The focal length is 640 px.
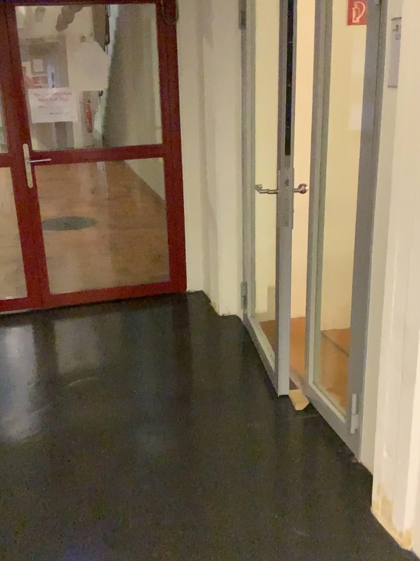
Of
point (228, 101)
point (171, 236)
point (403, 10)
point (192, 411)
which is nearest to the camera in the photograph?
point (403, 10)

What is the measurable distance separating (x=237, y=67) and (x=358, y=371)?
192cm

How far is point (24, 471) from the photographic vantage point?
2.66 metres

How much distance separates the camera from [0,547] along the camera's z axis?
2239 millimetres

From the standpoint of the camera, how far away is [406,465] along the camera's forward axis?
2098 millimetres

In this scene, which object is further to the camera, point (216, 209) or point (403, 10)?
point (216, 209)

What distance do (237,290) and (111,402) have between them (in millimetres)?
1293

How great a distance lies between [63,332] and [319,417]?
6.04ft

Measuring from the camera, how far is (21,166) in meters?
4.17

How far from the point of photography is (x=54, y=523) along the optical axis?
235cm

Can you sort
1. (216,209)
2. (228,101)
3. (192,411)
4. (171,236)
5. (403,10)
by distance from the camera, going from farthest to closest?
(171,236), (216,209), (228,101), (192,411), (403,10)

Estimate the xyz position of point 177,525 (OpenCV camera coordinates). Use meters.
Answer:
(-0.12, 0.90, 2.34)

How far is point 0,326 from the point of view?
13.8ft

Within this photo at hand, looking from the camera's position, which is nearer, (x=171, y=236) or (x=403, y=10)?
(x=403, y=10)

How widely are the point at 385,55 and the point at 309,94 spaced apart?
708 millimetres

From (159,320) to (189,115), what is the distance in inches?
55.2

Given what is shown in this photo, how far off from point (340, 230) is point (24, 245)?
2278mm

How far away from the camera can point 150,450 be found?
281 centimetres

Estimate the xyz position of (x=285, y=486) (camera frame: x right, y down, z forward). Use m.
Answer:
(0.30, 0.82, 2.54)

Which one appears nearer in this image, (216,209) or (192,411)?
(192,411)

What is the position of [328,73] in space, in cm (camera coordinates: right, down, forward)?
(52, -91, 284)

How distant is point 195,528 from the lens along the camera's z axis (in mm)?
2321

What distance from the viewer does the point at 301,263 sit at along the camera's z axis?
3.04 m
